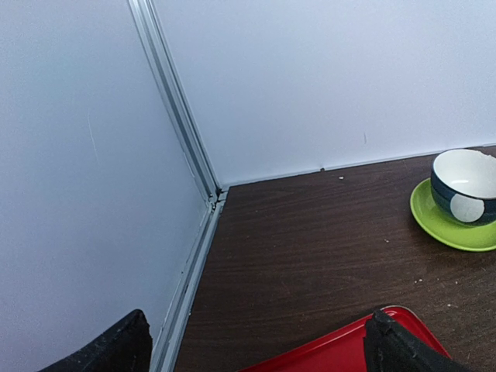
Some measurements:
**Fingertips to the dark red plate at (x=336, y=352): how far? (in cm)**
15.1

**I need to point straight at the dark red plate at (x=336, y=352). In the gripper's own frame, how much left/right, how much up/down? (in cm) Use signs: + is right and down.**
7.1, 12.1

